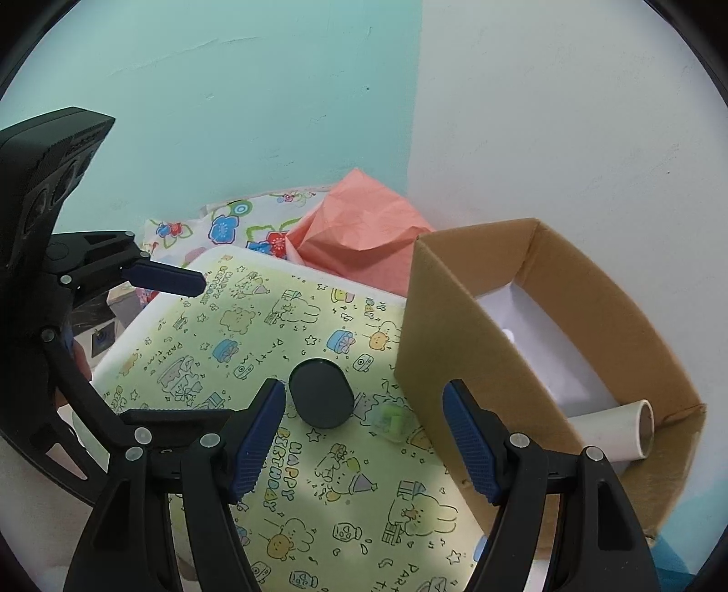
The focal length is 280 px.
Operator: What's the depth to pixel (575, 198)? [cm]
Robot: 21.6 cm
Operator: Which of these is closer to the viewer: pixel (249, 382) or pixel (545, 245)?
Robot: Pixel (545, 245)
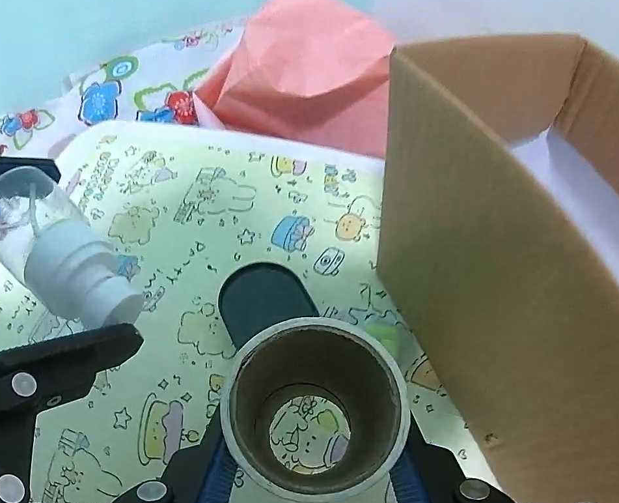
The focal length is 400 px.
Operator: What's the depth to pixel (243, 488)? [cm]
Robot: 18.5 cm
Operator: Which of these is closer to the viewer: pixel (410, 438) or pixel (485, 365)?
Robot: Pixel (410, 438)
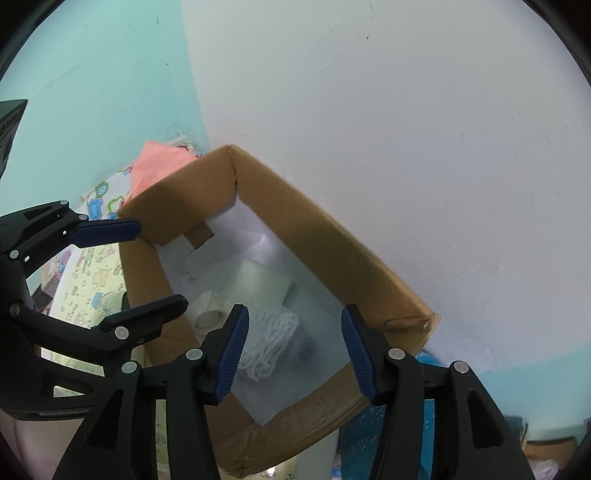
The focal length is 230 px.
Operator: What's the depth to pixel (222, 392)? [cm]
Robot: 6.3 cm
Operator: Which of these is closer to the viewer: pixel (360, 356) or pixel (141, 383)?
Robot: Pixel (141, 383)
